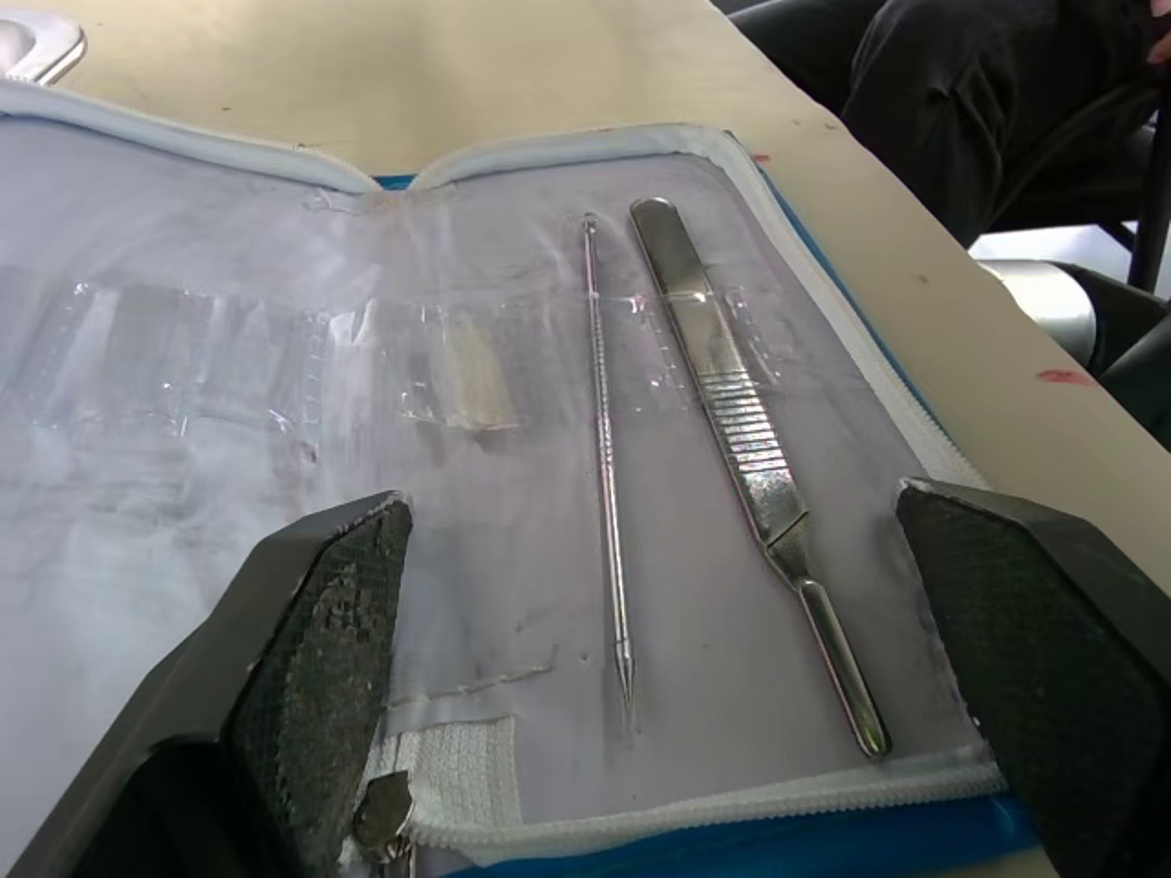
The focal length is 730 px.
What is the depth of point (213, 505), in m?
0.104
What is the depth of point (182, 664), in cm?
6.1
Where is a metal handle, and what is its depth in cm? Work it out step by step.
Pixel: (851, 686)
Edges: (804, 578), (879, 755)
Apparent size = sqrt((879 - 804)^2 + (755 - 578)^2) = 192 px
Actual size ≈ 2.3 cm
Depth = focal length * actual size / apparent size = 730 * 2.3 / 192 = 8.7 cm
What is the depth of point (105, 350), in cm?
12.3
